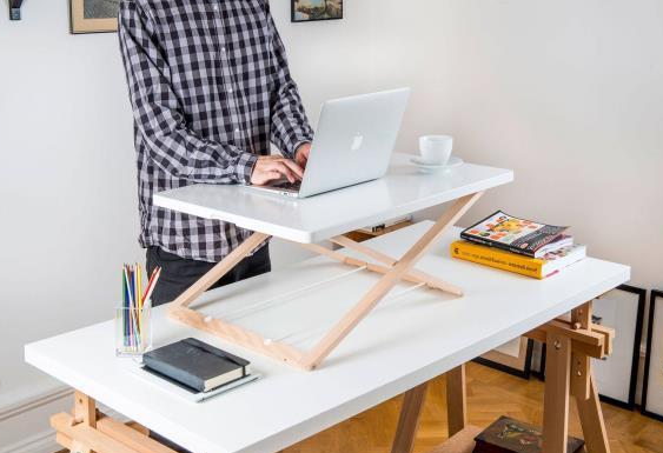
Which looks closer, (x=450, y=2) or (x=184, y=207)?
(x=184, y=207)

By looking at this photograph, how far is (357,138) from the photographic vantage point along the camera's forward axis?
1.99 m

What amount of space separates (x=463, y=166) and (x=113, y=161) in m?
1.44

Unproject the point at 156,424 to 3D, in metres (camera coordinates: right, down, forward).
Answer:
(-0.32, 0.36, 1.70)

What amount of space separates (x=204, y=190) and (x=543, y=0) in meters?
2.11

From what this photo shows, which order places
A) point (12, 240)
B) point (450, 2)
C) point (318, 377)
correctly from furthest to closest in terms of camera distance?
1. point (450, 2)
2. point (12, 240)
3. point (318, 377)

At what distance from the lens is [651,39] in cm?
342

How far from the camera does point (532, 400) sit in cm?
372

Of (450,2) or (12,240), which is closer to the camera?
(12,240)

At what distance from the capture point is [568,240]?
8.53 feet

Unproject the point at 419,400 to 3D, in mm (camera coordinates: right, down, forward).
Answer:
(254, 502, 2680)

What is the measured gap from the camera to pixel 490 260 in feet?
8.36

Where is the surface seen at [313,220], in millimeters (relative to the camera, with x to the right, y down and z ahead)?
(-35, -12, 1830)

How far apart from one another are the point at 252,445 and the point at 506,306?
88cm

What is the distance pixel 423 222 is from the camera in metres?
2.96

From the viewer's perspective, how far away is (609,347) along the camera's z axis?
8.07 feet

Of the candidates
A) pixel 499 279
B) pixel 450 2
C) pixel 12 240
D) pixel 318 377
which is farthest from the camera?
pixel 450 2

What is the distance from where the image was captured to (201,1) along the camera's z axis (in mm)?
2508

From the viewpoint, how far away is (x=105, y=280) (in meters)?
3.35

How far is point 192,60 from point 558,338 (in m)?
1.22

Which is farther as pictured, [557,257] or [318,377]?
[557,257]

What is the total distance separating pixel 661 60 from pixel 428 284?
5.27 feet

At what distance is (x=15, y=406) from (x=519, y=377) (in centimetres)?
201
